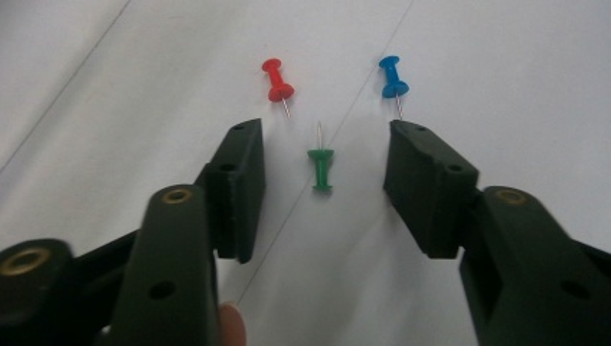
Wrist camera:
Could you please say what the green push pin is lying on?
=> A white surface
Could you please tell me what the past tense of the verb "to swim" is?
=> The past tense of "to swim" is "swam".
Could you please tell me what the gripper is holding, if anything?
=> The gripper is not holding anything; its jaws are open.
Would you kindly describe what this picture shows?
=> The open black jaws of a gripper are seen above a white surface with a few colourful push pins lying on it.
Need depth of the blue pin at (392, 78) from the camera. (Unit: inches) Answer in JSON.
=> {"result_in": 4.4}
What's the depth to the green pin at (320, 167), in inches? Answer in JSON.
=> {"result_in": 4.2}
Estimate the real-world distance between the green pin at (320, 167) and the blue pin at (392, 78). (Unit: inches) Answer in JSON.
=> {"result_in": 1.6}
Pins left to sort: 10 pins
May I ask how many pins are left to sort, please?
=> There are 10 pins left to sort.
